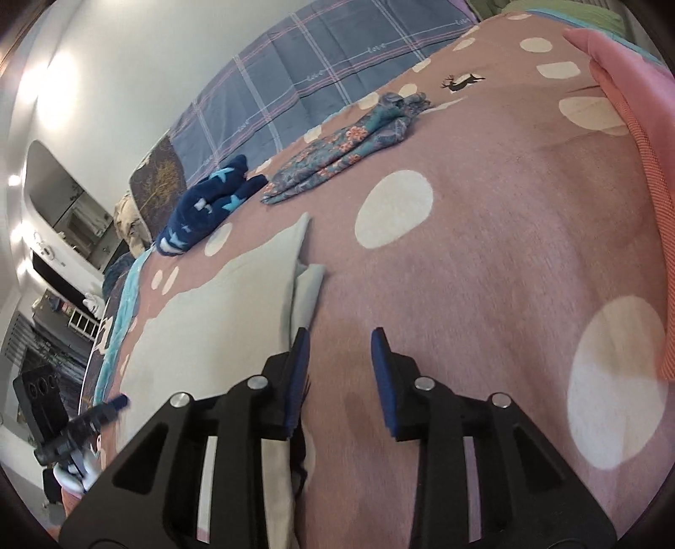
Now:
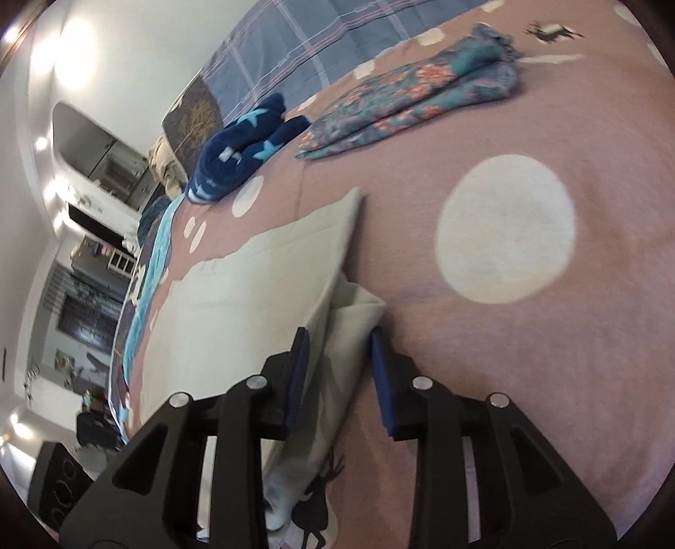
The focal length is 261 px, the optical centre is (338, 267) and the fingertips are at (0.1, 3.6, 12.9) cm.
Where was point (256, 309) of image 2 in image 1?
[232, 321]
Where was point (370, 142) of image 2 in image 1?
[314, 185]
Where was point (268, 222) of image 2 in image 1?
[240, 251]
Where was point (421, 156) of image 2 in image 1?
[346, 187]
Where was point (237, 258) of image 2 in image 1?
[213, 283]
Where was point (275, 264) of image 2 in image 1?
[248, 279]
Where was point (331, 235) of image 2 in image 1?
[290, 247]
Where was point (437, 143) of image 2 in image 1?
[356, 177]
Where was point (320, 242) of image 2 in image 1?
[282, 253]
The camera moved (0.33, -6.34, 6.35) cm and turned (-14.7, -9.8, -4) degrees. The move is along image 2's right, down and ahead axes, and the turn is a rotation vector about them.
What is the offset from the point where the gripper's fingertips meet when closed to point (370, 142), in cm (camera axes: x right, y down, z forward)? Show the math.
Match in image 1: (314, 185)
Lens distortion: too large to triangulate
Estimated depth ≈ 19.1 cm
Right of the camera ≈ 2.6 cm
Down from the camera ≈ -10.1 cm
Offset = (right, down, depth) − fingertips = (2.6, -10.1, 19.1) − (0.1, 3.6, 12.9) = (2.5, -13.7, 6.2) cm
Between the fingers? no
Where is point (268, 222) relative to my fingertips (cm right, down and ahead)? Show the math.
Match in image 1: (240, 251)
Lens distortion: small
With the camera's turn undone = (240, 251) rotated by (14.7, 9.8, 4) degrees = (288, 178)
Disparity in y = 178 − 222 = -44 px
Pixels from centre = 178 − 267 = -89 px
Depth = (focal length × move down − pixels from centre × move ahead) ÷ disparity = (261 × (-6.34) − (-89) × 6.35) ÷ (-44) = (-1654.74 − (-565.15)) ÷ (-44) = -1089.59 ÷ (-44) = 24.8 cm
Right of the camera ≈ -6.8 cm
Down from the camera ≈ -4.5 cm
Offset = (right, down, depth) − fingertips = (-6.8, -4.5, 24.8) − (0.1, 3.6, 12.9) = (-6.9, -8.1, 11.9) cm
Between the fingers? no
